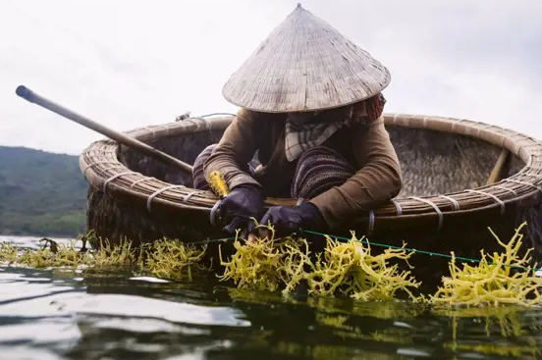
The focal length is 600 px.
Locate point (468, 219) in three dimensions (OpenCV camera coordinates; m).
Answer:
(0.94, 0.19, 2.80)

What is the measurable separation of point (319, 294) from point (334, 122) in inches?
38.8

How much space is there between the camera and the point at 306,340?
4.66 feet

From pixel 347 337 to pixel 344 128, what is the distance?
64.9 inches

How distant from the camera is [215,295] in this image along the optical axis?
2135 millimetres

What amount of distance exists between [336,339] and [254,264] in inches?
40.3

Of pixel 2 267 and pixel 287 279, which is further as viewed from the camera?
pixel 2 267

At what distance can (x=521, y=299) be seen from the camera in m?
2.15

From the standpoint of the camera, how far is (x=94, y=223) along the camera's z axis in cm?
364

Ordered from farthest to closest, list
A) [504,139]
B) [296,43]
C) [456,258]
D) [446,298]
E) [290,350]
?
[504,139] > [296,43] > [456,258] > [446,298] > [290,350]

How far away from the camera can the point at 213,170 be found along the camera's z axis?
3.13m

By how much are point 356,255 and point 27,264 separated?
1894 mm

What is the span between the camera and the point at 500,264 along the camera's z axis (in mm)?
2168

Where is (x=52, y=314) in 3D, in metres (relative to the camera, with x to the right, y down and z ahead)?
(-0.60, 0.37, 1.67)

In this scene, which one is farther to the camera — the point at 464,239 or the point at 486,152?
the point at 486,152

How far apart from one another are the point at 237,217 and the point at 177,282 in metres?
0.37

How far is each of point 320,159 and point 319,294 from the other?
0.80 meters

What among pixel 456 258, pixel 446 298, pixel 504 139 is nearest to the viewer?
pixel 446 298

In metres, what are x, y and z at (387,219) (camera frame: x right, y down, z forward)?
(0.52, 0.17, 2.65)

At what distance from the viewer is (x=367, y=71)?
298 centimetres

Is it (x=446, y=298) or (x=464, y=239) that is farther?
(x=464, y=239)

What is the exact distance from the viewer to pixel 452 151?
5.42 meters

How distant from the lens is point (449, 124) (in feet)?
17.5
